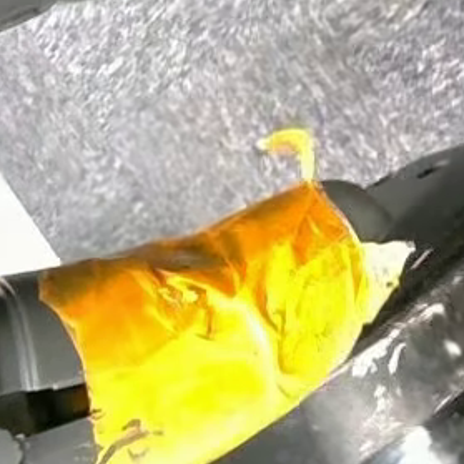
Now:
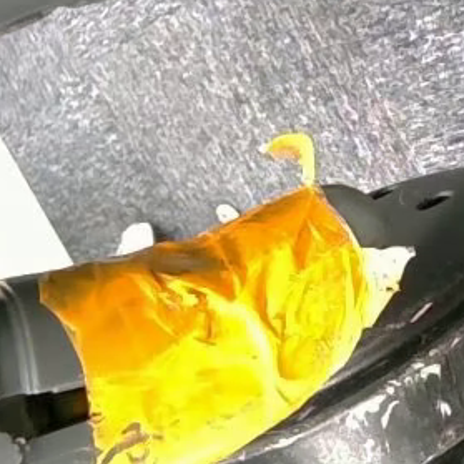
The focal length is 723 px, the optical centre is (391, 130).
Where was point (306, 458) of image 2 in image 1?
[319, 411]
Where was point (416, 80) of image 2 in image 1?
[429, 110]
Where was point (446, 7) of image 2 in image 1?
[450, 34]
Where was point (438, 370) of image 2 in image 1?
[442, 309]
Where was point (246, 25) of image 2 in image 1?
[258, 78]
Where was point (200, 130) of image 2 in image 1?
[223, 187]
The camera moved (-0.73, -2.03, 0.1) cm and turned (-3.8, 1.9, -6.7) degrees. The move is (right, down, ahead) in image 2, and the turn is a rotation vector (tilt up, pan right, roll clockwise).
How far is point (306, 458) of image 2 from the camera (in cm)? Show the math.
Same point in image 1: (319, 411)
Lens distortion: small
Without the rotation = (319, 411) rotated by (3.8, -1.9, 6.7) degrees = (268, 347)
Shift in y = 347 − 458 = -111 px
Pixels from centre = 347 − 130 = 217 px
Depth = (focal length × move down − pixels from centre × move ahead) / shift = (723 × (-2.03) − 217 × 0.1) / (-111) = (-1467.69 − 21.7) / (-111) = -1489.39 / (-111) = 13.4 cm
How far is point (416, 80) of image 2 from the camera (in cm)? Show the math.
Same point in image 1: (429, 110)
Lens distortion: small
Without the rotation = (429, 110) rotated by (3.8, -1.9, 6.7) degrees = (410, 65)
Shift in y = 65 − 80 = -15 px
Pixels from centre = 65 − 130 = -65 px
Depth = (focal length × move down − pixels from centre × move ahead) / shift = (723 × (-2.03) − (-65) × 0.1) / (-15) = (-1467.69 − (-6.5)) / (-15) = -1461.19 / (-15) = 97.4 cm
